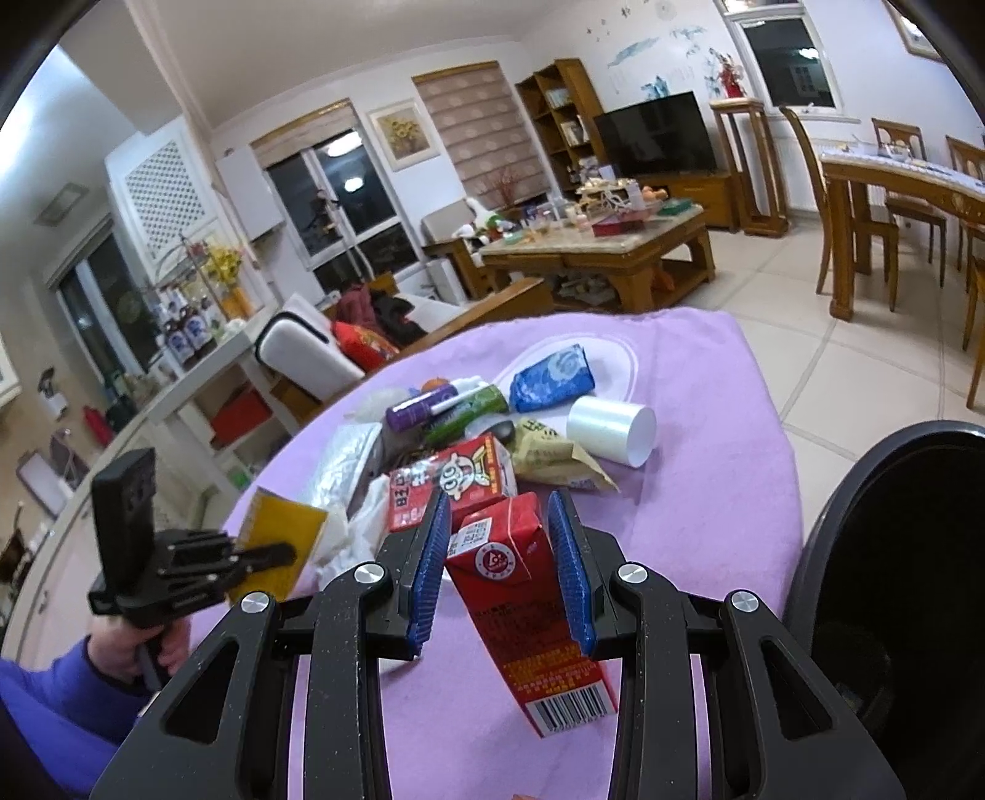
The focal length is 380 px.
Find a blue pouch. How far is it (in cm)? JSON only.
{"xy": [554, 379], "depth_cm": 36.0}
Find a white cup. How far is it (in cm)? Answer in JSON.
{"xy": [610, 428], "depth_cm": 25.7}
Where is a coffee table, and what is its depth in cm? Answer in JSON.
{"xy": [616, 253], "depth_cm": 154.5}
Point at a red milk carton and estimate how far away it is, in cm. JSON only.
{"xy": [524, 604], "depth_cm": 10.2}
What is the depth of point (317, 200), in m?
2.924
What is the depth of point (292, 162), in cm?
265.1
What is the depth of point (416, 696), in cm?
18.5
